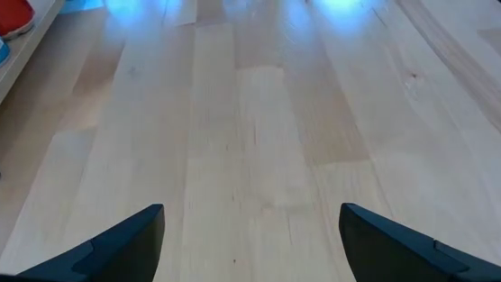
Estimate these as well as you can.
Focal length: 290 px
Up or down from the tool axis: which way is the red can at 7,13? up
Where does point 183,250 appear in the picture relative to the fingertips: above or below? below
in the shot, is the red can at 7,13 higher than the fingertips yes
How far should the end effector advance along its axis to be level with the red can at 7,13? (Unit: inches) approx. 9.6 inches
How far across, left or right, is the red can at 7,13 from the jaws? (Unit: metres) 0.235 metres to the left
